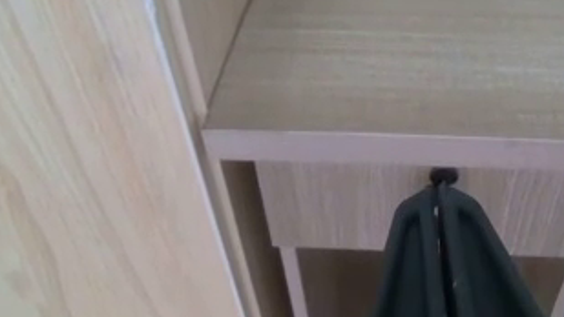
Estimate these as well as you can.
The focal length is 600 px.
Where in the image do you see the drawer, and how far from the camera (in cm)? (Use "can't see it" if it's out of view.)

column 338, row 208, 50.5 cm

